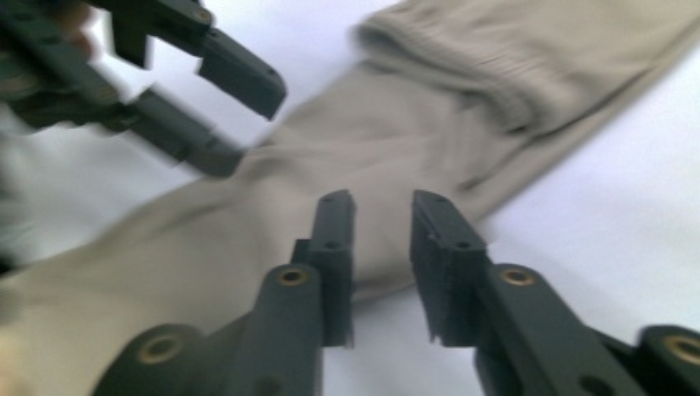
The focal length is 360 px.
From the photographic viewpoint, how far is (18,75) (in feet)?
0.382

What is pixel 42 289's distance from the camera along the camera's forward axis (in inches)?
6.65

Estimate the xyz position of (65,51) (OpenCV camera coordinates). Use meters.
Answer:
(-0.095, -0.049, 0.119)

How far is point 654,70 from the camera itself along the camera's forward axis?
0.651 feet

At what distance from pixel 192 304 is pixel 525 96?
0.181 meters

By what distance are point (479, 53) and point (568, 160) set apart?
7.8cm

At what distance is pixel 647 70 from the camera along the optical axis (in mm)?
199

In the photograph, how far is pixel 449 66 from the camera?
196 millimetres

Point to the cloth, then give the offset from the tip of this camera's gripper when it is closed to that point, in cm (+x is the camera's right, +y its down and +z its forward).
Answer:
[537,66], offset (9.5, -7.9, 8.4)

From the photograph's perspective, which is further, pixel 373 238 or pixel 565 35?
pixel 565 35

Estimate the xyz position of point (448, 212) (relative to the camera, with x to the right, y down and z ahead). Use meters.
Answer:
(0.025, 0.004, 0.089)

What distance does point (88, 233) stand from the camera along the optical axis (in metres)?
0.188

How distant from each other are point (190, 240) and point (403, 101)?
133mm

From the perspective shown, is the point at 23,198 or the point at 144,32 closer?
the point at 144,32

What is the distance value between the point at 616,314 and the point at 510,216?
0.052m

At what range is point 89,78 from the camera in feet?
0.390

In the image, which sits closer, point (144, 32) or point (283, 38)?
point (144, 32)

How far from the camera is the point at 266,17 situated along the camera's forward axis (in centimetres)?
28.9
